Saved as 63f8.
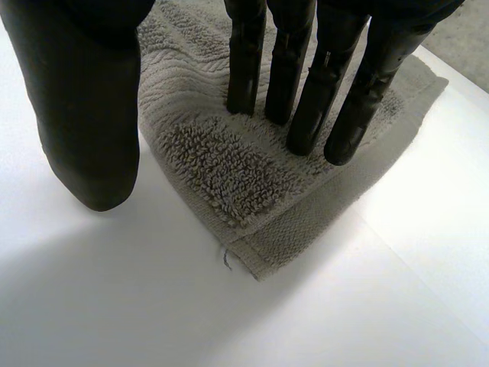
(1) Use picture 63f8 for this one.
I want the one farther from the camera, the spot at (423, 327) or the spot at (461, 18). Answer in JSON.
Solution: {"result": "spot at (461, 18)"}
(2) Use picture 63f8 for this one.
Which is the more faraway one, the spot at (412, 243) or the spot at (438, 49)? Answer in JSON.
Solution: {"result": "spot at (438, 49)"}
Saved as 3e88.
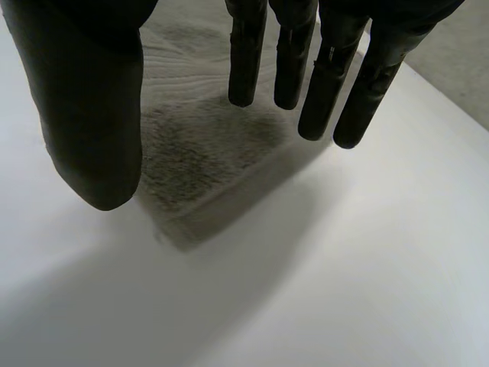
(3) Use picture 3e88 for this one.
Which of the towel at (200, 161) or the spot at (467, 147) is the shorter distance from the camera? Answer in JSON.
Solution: {"result": "towel at (200, 161)"}
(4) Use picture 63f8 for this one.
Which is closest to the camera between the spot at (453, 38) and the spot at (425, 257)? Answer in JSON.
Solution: {"result": "spot at (425, 257)"}
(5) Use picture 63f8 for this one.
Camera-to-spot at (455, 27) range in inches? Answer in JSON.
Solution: {"result_in": 20.5}
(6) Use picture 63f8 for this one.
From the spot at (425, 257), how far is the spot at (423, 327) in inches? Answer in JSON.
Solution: {"result_in": 1.5}
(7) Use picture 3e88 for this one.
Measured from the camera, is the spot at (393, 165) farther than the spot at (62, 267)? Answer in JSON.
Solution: {"result": true}
